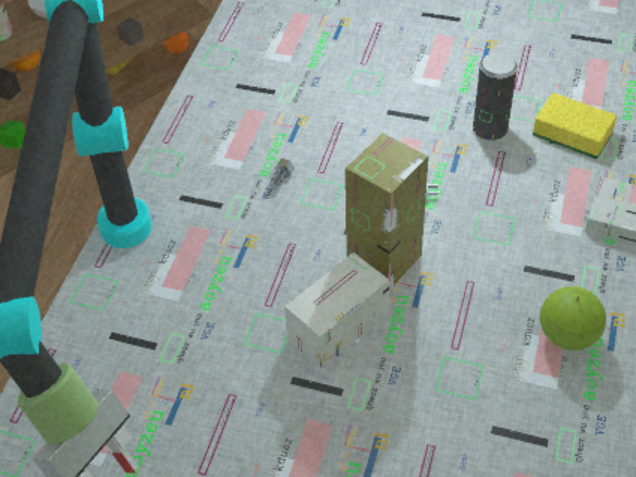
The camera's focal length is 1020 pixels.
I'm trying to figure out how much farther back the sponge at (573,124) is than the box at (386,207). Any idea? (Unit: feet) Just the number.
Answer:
0.9
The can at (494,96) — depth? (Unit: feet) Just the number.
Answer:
4.8
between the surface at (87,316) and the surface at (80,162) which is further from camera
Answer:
surface at (80,162)
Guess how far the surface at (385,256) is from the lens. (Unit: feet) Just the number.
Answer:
4.3
